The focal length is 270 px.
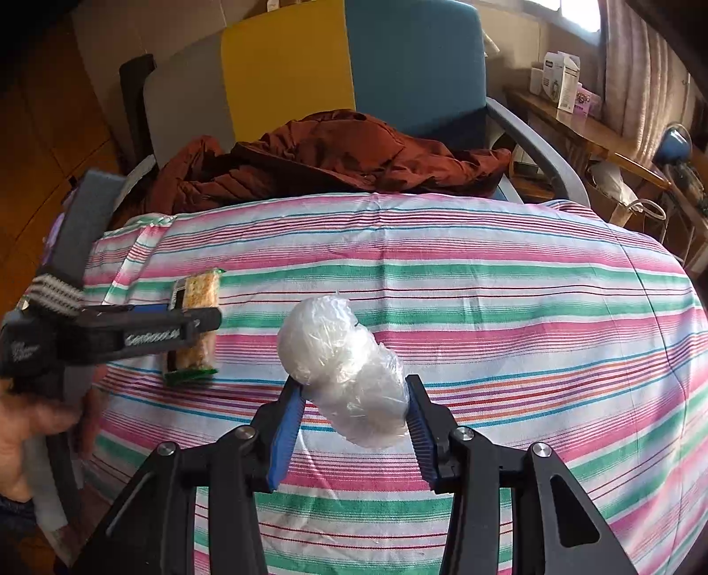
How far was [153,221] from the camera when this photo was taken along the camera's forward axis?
33.3 centimetres

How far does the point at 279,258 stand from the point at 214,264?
0.075 meters

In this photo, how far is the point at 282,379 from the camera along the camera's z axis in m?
0.185

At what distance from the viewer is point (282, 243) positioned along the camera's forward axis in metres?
0.257

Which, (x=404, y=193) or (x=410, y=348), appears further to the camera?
(x=404, y=193)

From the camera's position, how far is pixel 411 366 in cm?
18.3

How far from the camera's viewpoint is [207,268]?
0.254m

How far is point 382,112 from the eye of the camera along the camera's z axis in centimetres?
60.2

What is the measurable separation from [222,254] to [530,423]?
0.315 m

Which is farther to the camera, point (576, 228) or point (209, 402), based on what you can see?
point (576, 228)

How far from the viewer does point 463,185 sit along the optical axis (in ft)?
1.181

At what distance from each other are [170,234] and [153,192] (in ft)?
0.789

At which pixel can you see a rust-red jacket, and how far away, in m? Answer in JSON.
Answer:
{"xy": [336, 155], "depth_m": 0.353}

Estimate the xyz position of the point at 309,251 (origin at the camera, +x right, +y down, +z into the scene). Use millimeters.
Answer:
(-40, -54, 250)

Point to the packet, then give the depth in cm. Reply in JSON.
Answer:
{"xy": [201, 288], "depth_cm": 22.0}

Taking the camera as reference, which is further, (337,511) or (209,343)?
(209,343)

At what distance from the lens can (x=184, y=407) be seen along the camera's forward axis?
17.7 centimetres

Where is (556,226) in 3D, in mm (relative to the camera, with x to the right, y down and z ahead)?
(239, -97, 242)

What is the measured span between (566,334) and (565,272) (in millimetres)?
74
